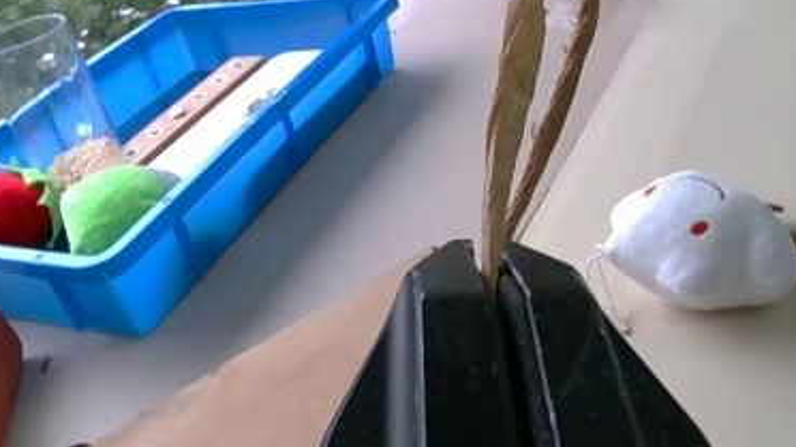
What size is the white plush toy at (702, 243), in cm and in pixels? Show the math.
Real size ≈ 7.8 cm
Endpoints: (619, 203), (792, 287)
Size in pixels = √((792 − 619)² + (287 − 203)²) = 192 px
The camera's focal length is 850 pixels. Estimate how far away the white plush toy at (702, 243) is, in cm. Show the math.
Depth = focal length × real size / size in pixels = 850 × 7.8 / 192 = 34.5 cm
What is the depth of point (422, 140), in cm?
55.3
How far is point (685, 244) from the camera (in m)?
0.34
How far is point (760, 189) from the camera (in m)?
0.42
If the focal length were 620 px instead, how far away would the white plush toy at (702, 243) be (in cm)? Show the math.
Depth = focal length × real size / size in pixels = 620 × 7.8 / 192 = 25.2 cm
